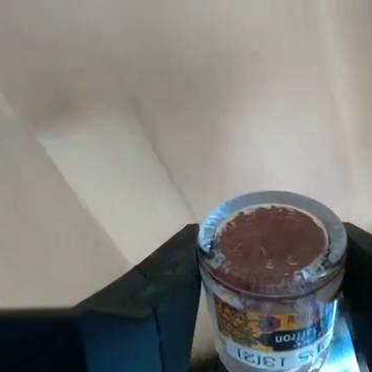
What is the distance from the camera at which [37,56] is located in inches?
5.98

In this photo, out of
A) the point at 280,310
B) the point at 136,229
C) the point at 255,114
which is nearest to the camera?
the point at 280,310

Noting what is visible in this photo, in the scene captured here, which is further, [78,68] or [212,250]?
[78,68]

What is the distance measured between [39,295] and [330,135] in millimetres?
192

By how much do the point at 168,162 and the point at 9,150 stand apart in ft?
0.242

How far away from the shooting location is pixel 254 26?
5.89 inches

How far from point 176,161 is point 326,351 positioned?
0.374ft

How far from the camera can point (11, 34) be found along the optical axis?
148mm

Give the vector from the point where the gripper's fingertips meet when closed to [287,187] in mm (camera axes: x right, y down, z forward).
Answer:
(33, -17, 81)

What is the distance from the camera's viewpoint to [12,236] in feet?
0.625

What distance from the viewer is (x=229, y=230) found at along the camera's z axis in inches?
3.57

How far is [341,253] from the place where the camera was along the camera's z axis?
79mm

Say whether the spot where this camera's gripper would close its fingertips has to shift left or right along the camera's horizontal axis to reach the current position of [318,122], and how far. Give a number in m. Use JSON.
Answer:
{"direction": "right", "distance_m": 0.045}

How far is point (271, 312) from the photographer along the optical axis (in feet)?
0.257

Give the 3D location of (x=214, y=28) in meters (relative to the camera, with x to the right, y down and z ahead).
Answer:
(0.013, -0.071, 0.150)

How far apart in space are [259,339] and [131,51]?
128mm

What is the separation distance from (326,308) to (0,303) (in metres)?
0.195

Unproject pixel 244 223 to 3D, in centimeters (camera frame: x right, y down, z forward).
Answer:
(1.6, 1.0, 9.2)

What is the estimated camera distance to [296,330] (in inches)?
3.18

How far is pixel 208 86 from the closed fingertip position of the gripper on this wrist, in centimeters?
8.7

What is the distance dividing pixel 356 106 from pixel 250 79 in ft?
0.202

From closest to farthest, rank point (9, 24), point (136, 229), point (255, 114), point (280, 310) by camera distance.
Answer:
point (280, 310), point (9, 24), point (255, 114), point (136, 229)

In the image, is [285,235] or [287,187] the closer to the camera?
[285,235]

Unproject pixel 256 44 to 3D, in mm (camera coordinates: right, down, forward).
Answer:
(33, -67, 153)

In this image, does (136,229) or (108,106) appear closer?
(108,106)

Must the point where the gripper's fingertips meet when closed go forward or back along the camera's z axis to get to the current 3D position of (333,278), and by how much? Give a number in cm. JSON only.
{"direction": "back", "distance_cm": 2.9}

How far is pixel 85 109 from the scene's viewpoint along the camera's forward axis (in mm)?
163
